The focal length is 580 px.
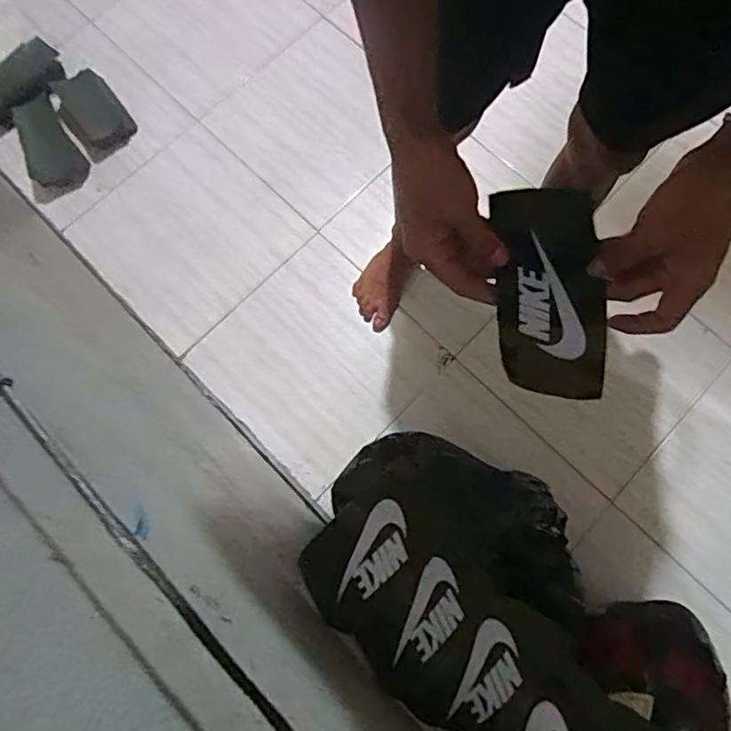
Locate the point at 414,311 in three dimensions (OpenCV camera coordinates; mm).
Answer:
(104, -116, 1176)

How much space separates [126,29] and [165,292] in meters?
0.702

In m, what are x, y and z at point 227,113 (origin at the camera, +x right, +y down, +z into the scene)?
(-0.315, -0.591, 1.344)

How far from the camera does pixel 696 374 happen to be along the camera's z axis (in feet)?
3.711

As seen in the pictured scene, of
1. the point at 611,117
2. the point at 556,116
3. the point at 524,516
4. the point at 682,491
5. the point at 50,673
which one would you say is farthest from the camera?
the point at 556,116

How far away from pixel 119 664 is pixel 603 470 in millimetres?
1033

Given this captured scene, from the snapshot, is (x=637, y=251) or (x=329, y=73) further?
(x=329, y=73)

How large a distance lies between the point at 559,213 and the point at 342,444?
75.7 cm

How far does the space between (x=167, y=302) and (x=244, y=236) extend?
214 mm

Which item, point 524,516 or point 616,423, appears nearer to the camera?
point 524,516

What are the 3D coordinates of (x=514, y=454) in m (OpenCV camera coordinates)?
(0.293, 0.165, 1.128)

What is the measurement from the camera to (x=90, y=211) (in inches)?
49.82

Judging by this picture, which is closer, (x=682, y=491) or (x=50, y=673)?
(x=50, y=673)

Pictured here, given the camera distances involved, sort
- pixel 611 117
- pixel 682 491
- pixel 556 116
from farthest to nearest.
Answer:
pixel 556 116, pixel 682 491, pixel 611 117

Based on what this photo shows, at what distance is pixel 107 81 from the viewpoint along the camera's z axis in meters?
1.334

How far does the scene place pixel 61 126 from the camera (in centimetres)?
127.3

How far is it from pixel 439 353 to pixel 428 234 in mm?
749

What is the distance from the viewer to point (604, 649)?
87.5cm

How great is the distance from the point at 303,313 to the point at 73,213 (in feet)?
1.754

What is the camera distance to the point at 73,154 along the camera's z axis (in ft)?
4.194

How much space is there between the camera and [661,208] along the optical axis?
1.297ft

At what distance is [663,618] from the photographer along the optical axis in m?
0.909

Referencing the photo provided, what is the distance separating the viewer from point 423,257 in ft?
1.439
